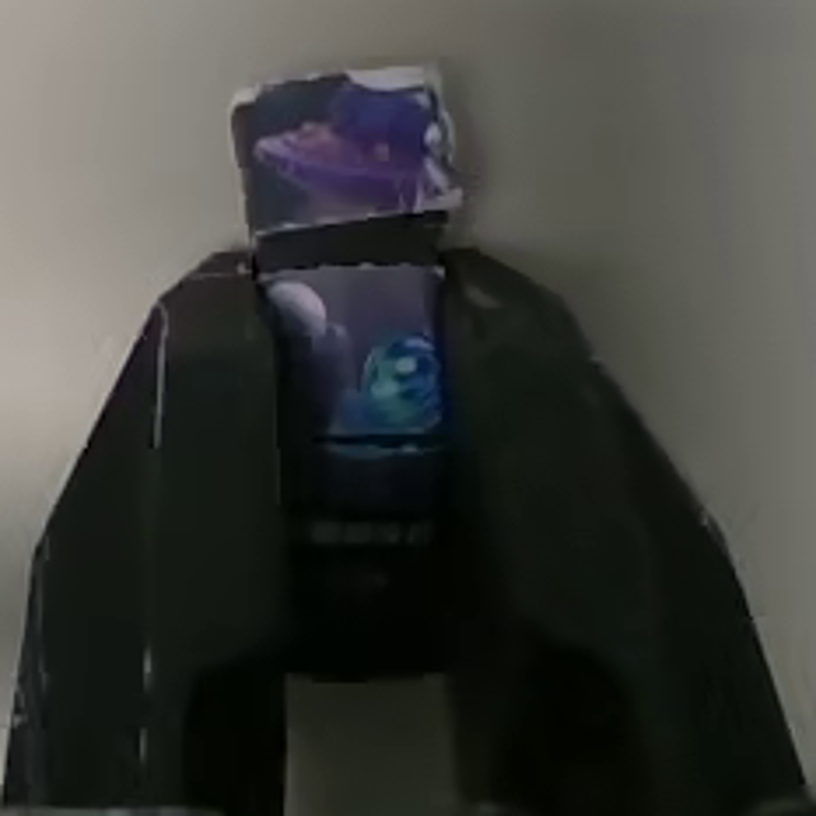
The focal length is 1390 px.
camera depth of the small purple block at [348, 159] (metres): 0.107
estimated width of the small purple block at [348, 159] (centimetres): 1.7
